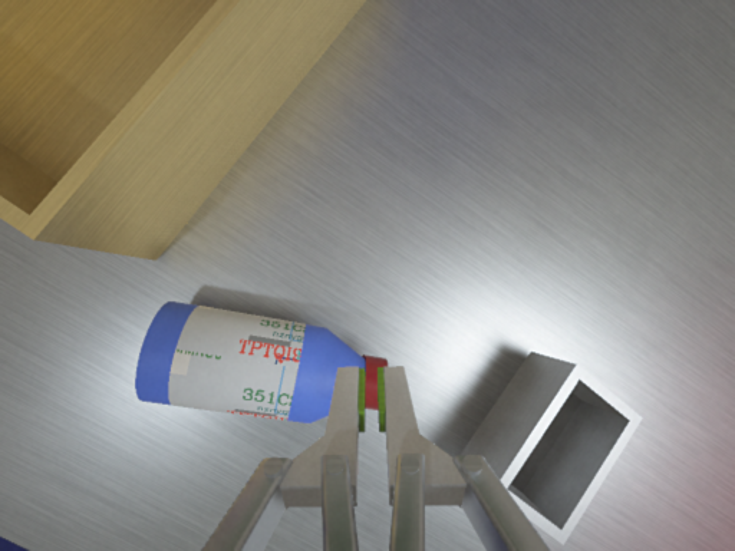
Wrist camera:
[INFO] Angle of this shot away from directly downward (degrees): 10 degrees
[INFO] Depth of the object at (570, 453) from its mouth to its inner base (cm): 4.0 cm
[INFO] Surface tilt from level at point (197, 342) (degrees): 26 degrees
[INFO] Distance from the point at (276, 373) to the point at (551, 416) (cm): 15.8 cm
